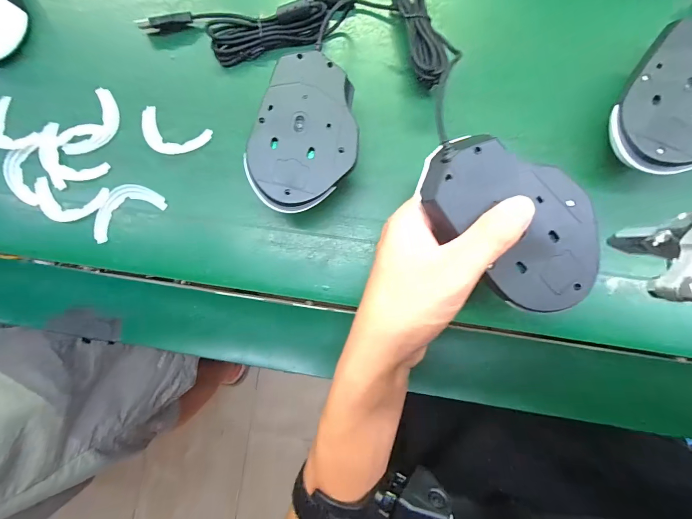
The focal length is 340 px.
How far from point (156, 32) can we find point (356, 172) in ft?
0.779

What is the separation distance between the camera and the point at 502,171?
0.628 feet

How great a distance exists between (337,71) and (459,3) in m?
0.142

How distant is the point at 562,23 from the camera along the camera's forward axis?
285 millimetres

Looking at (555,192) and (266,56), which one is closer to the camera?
(555,192)

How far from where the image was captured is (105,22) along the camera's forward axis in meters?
0.319

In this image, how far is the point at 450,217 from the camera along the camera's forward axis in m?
0.190

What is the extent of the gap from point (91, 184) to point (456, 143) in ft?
0.983

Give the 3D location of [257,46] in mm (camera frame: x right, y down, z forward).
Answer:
(-78, -187, 292)

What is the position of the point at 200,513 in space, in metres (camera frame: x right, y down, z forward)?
(-0.508, 0.885, 1.176)

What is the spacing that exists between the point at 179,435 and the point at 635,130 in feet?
4.450

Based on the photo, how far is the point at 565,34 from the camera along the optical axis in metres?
0.285

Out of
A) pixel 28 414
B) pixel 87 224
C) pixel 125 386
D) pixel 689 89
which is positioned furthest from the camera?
pixel 125 386

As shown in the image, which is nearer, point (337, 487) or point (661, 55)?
point (337, 487)

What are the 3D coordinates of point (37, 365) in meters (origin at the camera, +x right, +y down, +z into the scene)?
(-0.332, 0.114, 0.359)

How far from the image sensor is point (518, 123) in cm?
28.2

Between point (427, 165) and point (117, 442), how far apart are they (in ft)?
1.701

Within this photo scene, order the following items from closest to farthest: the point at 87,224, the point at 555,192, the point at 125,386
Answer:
1. the point at 555,192
2. the point at 87,224
3. the point at 125,386

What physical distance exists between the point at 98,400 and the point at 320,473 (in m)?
0.377

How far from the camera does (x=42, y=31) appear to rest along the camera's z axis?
12.55 inches

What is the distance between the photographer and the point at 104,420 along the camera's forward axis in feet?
1.418

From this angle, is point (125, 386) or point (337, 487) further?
point (125, 386)

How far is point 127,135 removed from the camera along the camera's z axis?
296 millimetres
